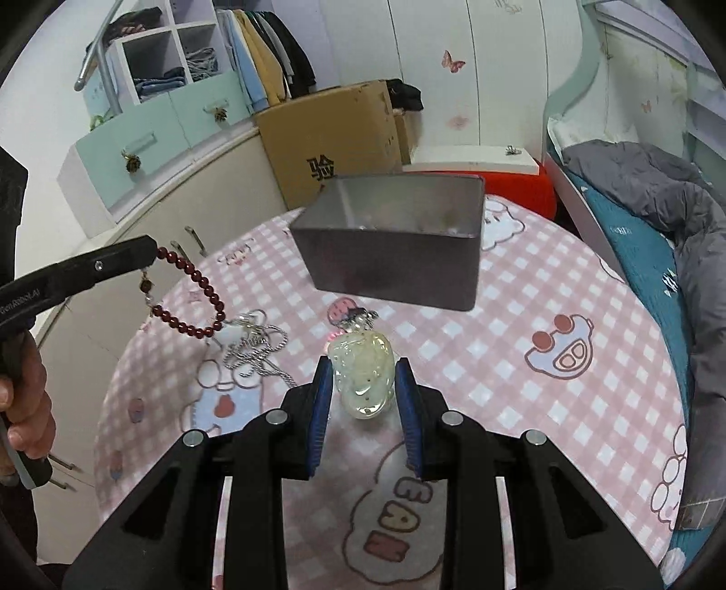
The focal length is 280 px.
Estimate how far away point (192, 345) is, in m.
0.236
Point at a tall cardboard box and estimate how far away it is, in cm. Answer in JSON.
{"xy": [336, 132], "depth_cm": 81.8}
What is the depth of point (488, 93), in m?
1.064
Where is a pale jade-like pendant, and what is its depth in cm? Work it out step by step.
Pixel: (361, 357)
Edges: (354, 331), (376, 416)
Size in the image = √((376 - 354)² + (416 - 331)²) = 88 px
Actual size ≈ 4.2 cm
Distance = focal length · actual size / size in the image = 280 · 4.2 / 88 = 13.4 cm
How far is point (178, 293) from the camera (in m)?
0.306
